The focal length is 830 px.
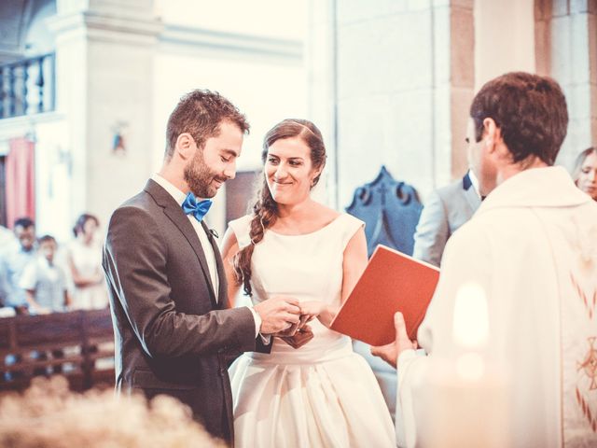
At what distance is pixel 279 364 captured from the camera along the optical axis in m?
2.87

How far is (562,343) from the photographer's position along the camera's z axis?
5.50 feet

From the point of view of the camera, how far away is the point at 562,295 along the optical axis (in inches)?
66.2

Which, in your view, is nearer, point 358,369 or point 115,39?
point 358,369

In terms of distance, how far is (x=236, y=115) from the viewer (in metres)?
2.56

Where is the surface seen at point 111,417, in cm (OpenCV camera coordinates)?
(-22, 23, 99)

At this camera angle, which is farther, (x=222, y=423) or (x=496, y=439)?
(x=222, y=423)

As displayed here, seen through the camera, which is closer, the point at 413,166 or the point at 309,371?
the point at 309,371

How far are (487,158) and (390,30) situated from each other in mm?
3033

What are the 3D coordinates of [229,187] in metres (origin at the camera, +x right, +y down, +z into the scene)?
(-1.07, -0.57, 12.73)

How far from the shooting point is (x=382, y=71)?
15.4ft

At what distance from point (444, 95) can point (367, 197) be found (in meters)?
0.73

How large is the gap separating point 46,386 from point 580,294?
112cm

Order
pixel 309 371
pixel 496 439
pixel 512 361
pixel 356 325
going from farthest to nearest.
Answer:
pixel 309 371 → pixel 356 325 → pixel 512 361 → pixel 496 439

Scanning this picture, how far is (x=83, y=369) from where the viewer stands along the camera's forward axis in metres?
6.91

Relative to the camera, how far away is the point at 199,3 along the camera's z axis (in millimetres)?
12273

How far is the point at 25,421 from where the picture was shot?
965 mm

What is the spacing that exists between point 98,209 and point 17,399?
10.6m

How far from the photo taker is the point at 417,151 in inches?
179

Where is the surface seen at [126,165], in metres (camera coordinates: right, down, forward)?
(-2.38, -0.81, 11.48)

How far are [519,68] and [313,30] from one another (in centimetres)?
127

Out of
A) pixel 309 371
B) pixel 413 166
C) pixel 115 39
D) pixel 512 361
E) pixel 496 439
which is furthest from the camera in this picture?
pixel 115 39

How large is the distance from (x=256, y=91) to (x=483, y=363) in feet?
39.3
